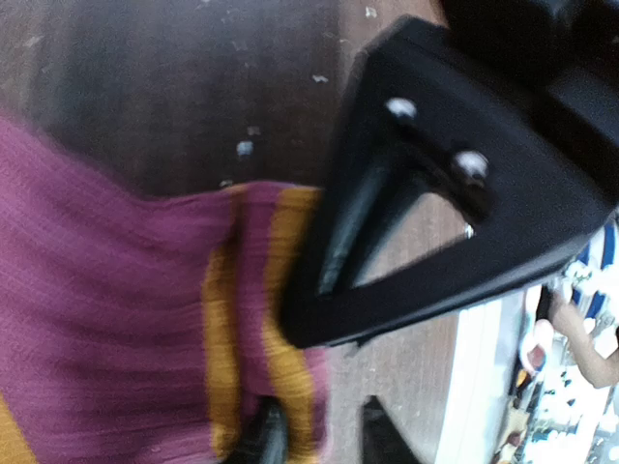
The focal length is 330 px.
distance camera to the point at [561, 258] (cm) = 4.4
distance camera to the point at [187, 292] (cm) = 7.7
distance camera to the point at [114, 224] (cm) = 6.3
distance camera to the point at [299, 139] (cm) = 10.6
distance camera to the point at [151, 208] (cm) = 7.0
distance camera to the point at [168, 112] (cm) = 7.3
